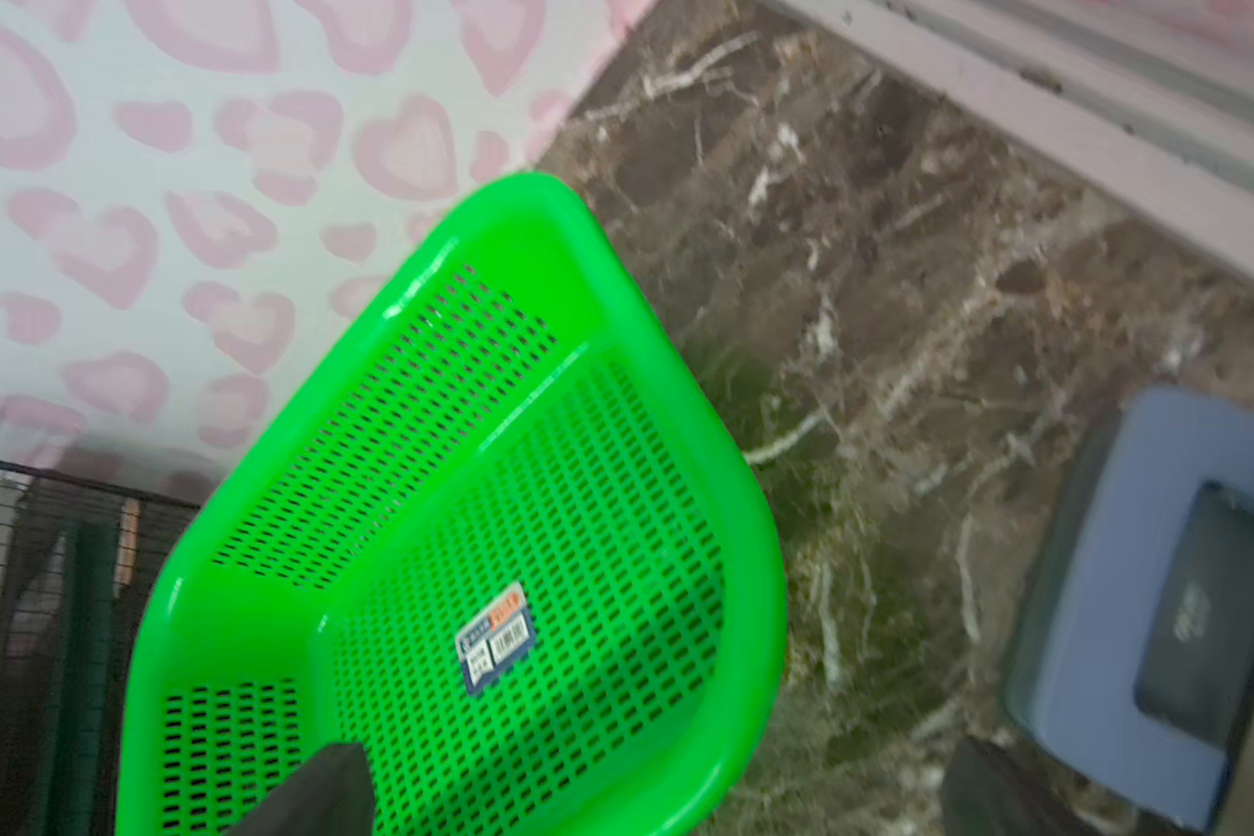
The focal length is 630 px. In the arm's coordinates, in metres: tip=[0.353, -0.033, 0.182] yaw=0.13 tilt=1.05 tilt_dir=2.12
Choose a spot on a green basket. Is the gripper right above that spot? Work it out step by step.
Green basket: at (503, 441)
Spot straight below the gripper: (930, 766)
Offset right in the image: about -0.212 m
Offset up in the image: about 0.159 m
Image right, in the arm's axes = (cos(yaw), sin(yaw)) = (cos(0.13), sin(0.13)) = (0.992, 0.130)
Image up, in the arm's axes = (-sin(yaw), cos(yaw)) = (-0.130, 0.992)
Move = offset right * image right + offset up * image up = -0.212 * (0.992, 0.130) + 0.159 * (-0.130, 0.992) = (-0.231, 0.130) m
Target = tip + move = (0.353, -0.033) + (-0.231, 0.130) = (0.122, 0.097) m
Length of the move = sqrt((-0.231)^2 + 0.130^2) = 0.265 m
Lined up (within 0.02 m)? 0.265 >= 0.02, so no
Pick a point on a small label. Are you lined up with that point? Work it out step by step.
Small label: at (496, 640)
Spot straight below the gripper: (930, 766)
Offset right in the image: about -0.209 m
Offset up in the image: about 0.052 m
Image right, in the arm's axes = (cos(yaw), sin(yaw)) = (cos(0.13), sin(0.13)) = (0.992, 0.130)
Image up, in the arm's axes = (-sin(yaw), cos(yaw)) = (-0.130, 0.992)
Move = offset right * image right + offset up * image up = -0.209 * (0.992, 0.130) + 0.052 * (-0.130, 0.992) = (-0.214, 0.024) m
Target = tip + move = (0.353, -0.033) + (-0.214, 0.024) = (0.139, -0.009) m
Length of the move = sqrt((-0.214)^2 + 0.024^2) = 0.215 m
Lined up (within 0.02 m)? 0.215 >= 0.02, so no
